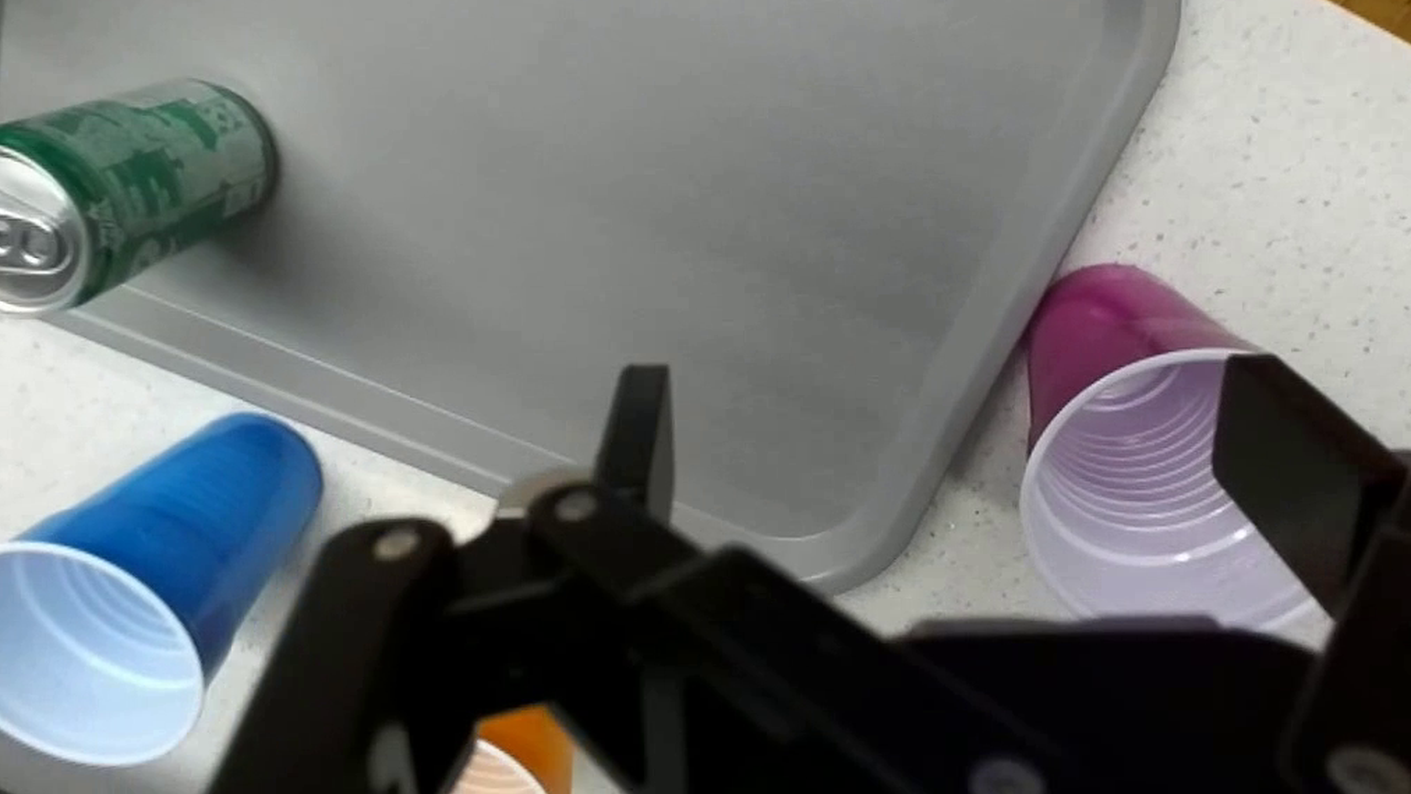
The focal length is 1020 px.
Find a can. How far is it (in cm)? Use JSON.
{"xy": [71, 194], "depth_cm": 28.9}
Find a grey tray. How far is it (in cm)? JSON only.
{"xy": [697, 62], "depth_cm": 35.9}
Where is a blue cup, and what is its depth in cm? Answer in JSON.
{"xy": [91, 613], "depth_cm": 38.7}
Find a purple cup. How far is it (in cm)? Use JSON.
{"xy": [1143, 539], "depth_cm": 32.7}
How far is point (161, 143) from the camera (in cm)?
32.8
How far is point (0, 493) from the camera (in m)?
0.466
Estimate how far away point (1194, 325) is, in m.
0.287
